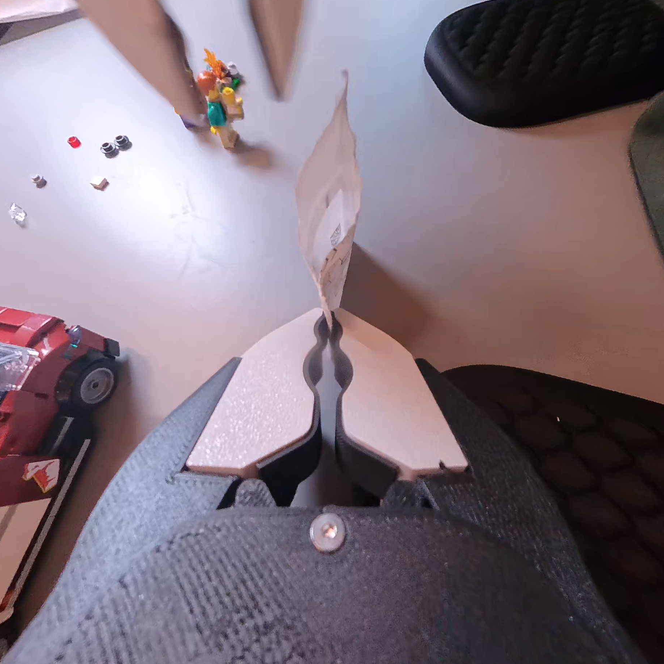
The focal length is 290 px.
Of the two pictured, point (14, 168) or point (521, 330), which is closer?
point (521, 330)

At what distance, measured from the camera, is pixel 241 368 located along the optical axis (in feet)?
0.297

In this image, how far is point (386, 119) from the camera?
0.726 ft

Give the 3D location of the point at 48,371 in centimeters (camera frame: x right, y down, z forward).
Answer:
(-11.9, 1.7, 12.2)

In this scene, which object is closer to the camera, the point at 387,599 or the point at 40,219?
the point at 387,599

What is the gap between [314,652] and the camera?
3.8 cm

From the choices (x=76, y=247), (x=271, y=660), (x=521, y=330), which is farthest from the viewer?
(x=76, y=247)

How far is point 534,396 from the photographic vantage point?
126mm

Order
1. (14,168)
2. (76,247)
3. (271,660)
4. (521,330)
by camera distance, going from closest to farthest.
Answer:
(271,660)
(521,330)
(76,247)
(14,168)

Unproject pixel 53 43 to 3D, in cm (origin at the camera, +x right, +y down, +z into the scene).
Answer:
(-26.8, -27.8, 28.0)

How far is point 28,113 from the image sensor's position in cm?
24.2

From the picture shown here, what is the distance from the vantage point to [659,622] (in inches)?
3.85

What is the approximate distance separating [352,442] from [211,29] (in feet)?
1.289

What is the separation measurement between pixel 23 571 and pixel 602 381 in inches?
10.66

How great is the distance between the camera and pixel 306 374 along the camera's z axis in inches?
3.51

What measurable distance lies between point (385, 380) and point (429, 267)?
10.9cm

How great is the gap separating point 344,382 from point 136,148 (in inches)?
9.80

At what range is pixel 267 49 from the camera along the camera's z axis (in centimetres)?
7.7

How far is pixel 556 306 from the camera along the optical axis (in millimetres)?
160

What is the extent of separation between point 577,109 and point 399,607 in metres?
0.306

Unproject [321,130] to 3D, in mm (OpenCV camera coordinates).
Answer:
(-8, -152, 220)

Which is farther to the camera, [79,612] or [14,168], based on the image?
[14,168]

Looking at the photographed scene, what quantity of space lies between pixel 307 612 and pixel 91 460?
6.03 inches
